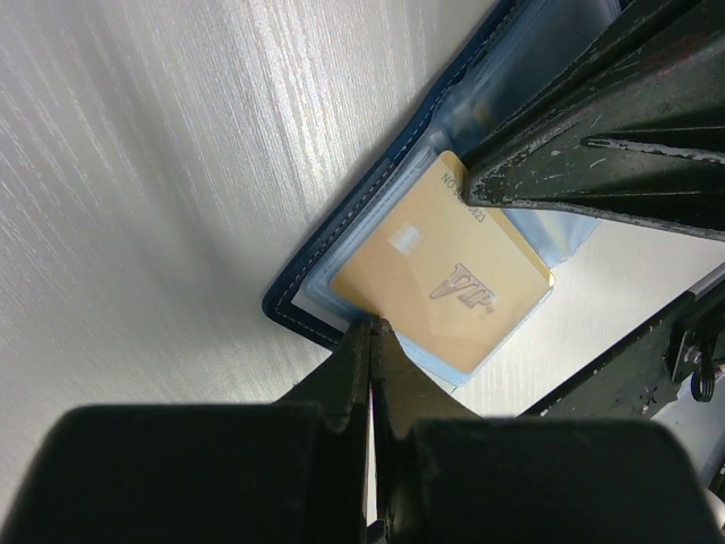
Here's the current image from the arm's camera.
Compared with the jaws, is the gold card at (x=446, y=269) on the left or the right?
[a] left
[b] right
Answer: [b] right
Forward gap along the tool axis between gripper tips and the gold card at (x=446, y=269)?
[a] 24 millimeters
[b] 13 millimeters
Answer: [b] 13 millimeters
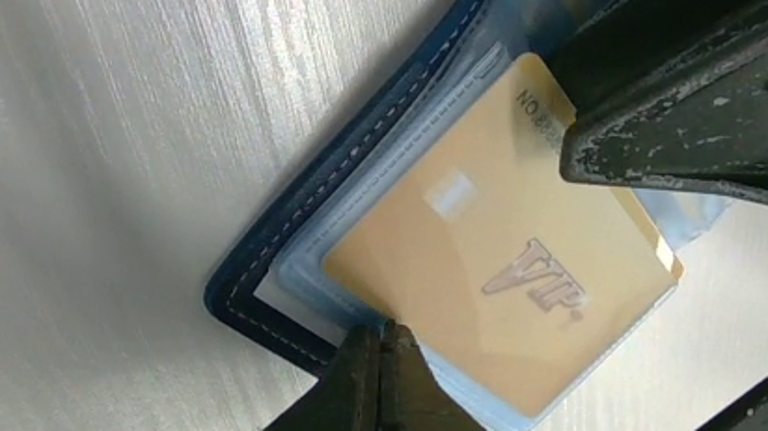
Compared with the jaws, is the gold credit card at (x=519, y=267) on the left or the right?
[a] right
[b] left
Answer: [a] right
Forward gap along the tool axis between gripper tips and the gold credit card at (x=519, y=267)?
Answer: 16 millimeters
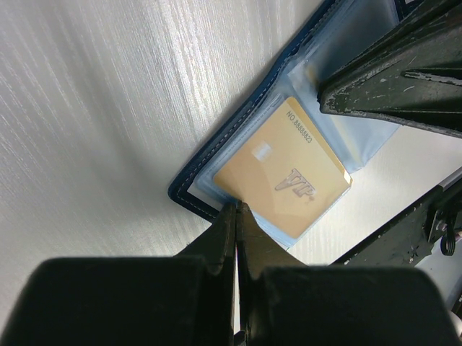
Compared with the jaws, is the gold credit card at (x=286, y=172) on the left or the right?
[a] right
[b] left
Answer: [a] right
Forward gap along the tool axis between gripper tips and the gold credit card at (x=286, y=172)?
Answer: 17 millimeters
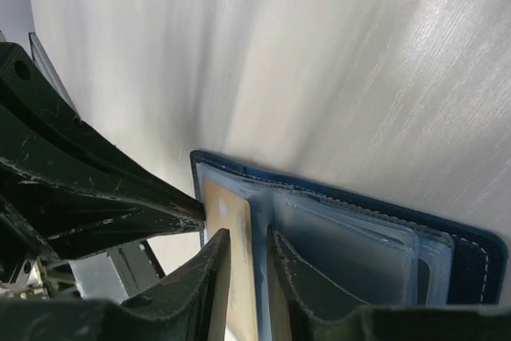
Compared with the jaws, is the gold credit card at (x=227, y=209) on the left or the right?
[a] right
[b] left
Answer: [b] left
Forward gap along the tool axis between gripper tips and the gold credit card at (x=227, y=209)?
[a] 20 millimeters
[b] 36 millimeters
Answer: [a] 20 millimeters
